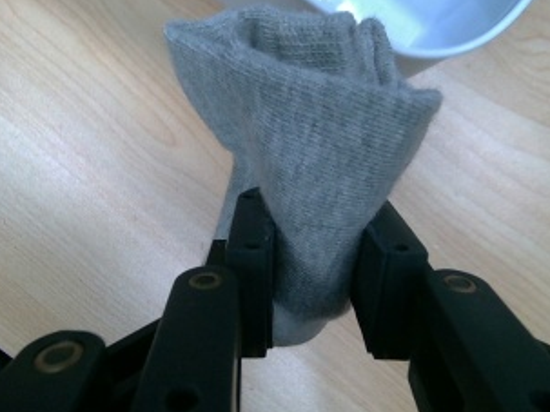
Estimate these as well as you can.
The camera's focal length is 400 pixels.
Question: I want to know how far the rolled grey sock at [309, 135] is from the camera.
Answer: 7 cm

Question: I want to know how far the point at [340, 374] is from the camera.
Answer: 20 cm

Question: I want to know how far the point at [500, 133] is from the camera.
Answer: 20 cm

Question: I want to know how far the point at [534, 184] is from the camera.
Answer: 20 cm

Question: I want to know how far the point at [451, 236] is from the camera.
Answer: 20 cm

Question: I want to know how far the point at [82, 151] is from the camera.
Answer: 19 cm

